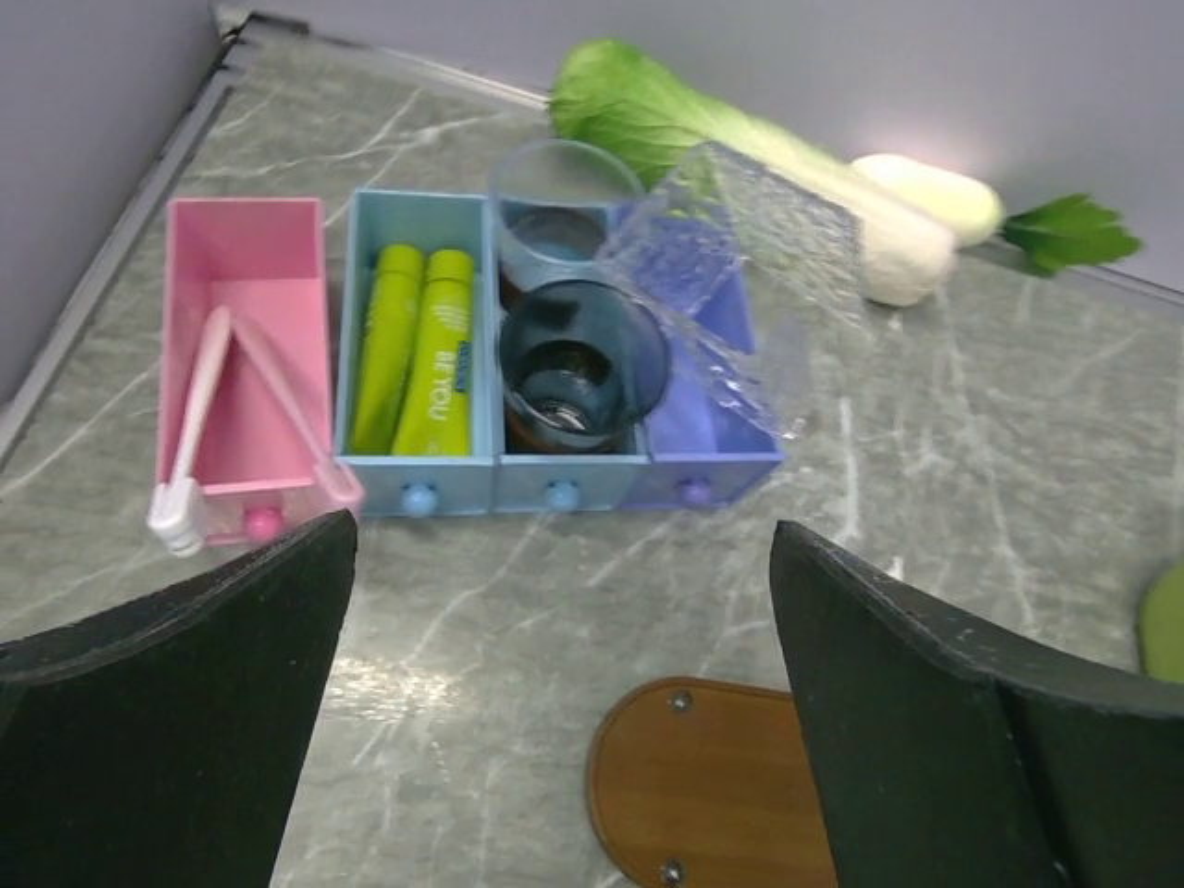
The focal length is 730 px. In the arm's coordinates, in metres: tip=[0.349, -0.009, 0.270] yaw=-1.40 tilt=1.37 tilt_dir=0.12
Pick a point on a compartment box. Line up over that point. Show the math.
Compartment box: pixel (404, 485)
Where the gripper would land: (466, 707)
Gap right in the image ≈ -0.043 m
Gap up in the image ≈ 0.096 m
Image right, in the arm's axes = (cos(yaw), sin(yaw)) = (cos(-1.40), sin(-1.40)) = (0.170, -0.985)
Image up, in the arm's axes = (-sin(yaw), cos(yaw)) = (0.985, 0.170)
Move = gap right × image right + gap up × image up = -0.043 × (0.170, -0.985) + 0.096 × (0.985, 0.170) = (0.087, 0.059) m
Goal = tip + move = (0.349, -0.009) + (0.087, 0.059) = (0.436, 0.050) m
Length of the move = √(0.087² + 0.059²) = 0.105 m
Lined up before moving (within 0.02 m)? 0.105 ≥ 0.02, so no
